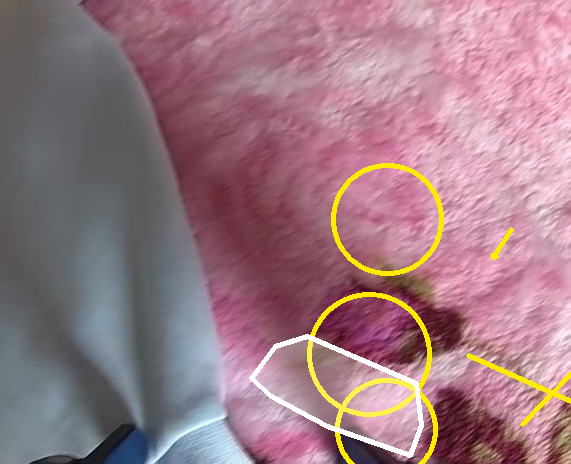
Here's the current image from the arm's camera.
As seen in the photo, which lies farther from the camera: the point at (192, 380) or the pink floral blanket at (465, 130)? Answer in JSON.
{"estimate": "pink floral blanket at (465, 130)"}
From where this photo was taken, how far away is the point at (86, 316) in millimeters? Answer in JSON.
{"estimate_mm": 152}
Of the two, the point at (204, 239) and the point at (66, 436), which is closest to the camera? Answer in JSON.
{"estimate": "point at (66, 436)"}
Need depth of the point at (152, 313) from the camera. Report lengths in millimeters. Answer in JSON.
{"estimate_mm": 151}
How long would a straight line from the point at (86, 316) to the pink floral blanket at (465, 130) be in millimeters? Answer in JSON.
{"estimate_mm": 154}
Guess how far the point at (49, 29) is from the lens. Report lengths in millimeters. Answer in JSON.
{"estimate_mm": 208}
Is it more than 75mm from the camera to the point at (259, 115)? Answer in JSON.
{"estimate": true}
